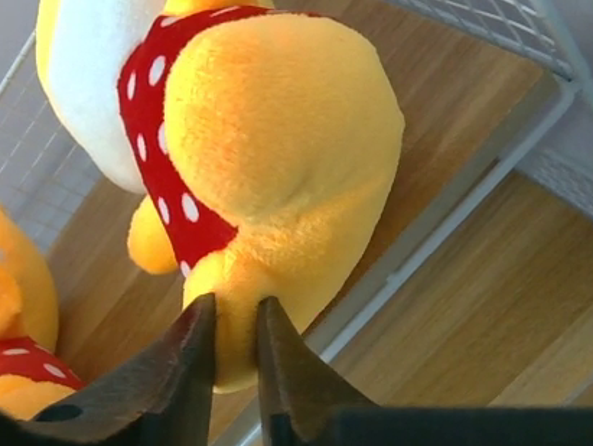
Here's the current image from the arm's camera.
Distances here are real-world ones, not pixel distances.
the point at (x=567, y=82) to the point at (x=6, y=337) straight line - 20.3 centimetres
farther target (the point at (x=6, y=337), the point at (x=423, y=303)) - the point at (x=423, y=303)
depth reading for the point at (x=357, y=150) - 12.7 centimetres
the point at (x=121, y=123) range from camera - 19.0 centimetres
